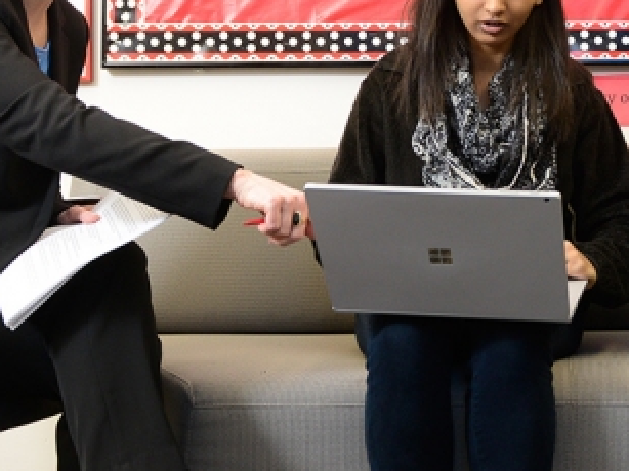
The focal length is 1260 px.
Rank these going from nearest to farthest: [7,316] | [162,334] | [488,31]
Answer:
[7,316]
[488,31]
[162,334]

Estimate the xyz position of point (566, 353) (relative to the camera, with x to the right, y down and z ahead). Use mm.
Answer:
(351, 166, 1739)

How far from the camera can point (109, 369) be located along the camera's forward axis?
153 cm

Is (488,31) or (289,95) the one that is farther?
(289,95)

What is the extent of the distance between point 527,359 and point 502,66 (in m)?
0.52

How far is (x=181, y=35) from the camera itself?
8.50 feet

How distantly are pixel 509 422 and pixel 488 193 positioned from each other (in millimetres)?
316

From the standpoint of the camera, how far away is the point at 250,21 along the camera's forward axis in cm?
256

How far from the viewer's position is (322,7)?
2.53 metres

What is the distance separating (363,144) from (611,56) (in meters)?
0.78

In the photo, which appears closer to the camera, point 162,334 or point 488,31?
point 488,31

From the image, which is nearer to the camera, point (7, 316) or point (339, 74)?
point (7, 316)

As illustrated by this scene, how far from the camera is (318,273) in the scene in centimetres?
223

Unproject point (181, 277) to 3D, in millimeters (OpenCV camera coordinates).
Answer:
(-223, 73, 2284)

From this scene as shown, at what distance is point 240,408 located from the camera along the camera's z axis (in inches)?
67.2

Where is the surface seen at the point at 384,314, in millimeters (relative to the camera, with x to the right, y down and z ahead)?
(89, 99, 1599)

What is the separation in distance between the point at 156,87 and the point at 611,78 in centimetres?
91

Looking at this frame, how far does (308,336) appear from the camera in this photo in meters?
2.14

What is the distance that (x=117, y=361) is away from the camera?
5.05 feet

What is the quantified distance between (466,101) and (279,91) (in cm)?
79

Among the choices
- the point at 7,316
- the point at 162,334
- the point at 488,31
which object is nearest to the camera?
the point at 7,316

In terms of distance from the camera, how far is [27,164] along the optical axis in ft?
5.52

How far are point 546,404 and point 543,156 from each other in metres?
0.43
